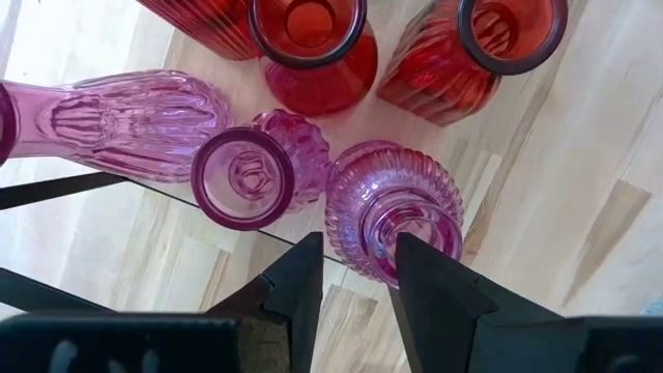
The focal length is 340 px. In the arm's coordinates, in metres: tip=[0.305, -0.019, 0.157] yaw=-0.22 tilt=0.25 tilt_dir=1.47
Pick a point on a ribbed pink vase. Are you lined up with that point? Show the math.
Ribbed pink vase: at (394, 207)
Where the gripper would land: (364, 246)
Offset right in the picture ≈ 0.011 m
Offset up in the picture ≈ 0.013 m
Picture right, in the arm's axes = (cos(yaw), sin(yaw)) = (cos(-0.22), sin(-0.22)) = (0.976, -0.218)
Picture up, in the arm's axes = (-sin(yaw), cos(yaw)) = (0.218, 0.976)
Move = offset right × picture right + offset up × picture up = 0.011 × (0.976, -0.218) + 0.013 × (0.218, 0.976) = (0.014, 0.010) m
New position = tip + move = (0.305, -0.019) + (0.014, 0.010) = (0.319, -0.009) m
Distance to move = √(0.014² + 0.010²) = 0.017 m
Lined up (within 0.02 m)? 0.017 < 0.02, so yes
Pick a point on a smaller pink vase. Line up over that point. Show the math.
Smaller pink vase: at (249, 177)
Where the gripper would land: (364, 246)
Offset right in the picture ≈ -0.041 m
Offset up in the picture ≈ 0.023 m
Picture right, in the arm's axes = (cos(yaw), sin(yaw)) = (cos(-0.22), sin(-0.22)) = (0.976, -0.218)
Picture up, in the arm's axes = (-sin(yaw), cos(yaw)) = (0.218, 0.976)
Move = offset right × picture right + offset up × picture up = -0.041 × (0.976, -0.218) + 0.023 × (0.218, 0.976) = (-0.035, 0.031) m
New position = tip + move = (0.305, -0.019) + (-0.035, 0.031) = (0.270, 0.012) m
Distance to move = √((-0.035)² + 0.031²) = 0.047 m
Lined up to begin with (within 0.02 m)? 0.047 ≥ 0.02, so no
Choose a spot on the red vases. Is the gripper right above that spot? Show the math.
Red vases: at (310, 47)
Where the gripper would land: (364, 246)
Offset right in the picture ≈ -0.019 m
Offset up in the picture ≈ 0.071 m
Picture right, in the arm's axes = (cos(yaw), sin(yaw)) = (cos(-0.22), sin(-0.22)) = (0.976, -0.218)
Picture up, in the arm's axes = (-sin(yaw), cos(yaw)) = (0.218, 0.976)
Move = offset right × picture right + offset up × picture up = -0.019 × (0.976, -0.218) + 0.071 × (0.218, 0.976) = (-0.003, 0.073) m
New position = tip + move = (0.305, -0.019) + (-0.003, 0.073) = (0.302, 0.054) m
Distance to move = √((-0.003)² + 0.073²) = 0.073 m
Lined up (within 0.02 m)? 0.073 ≥ 0.02, so no
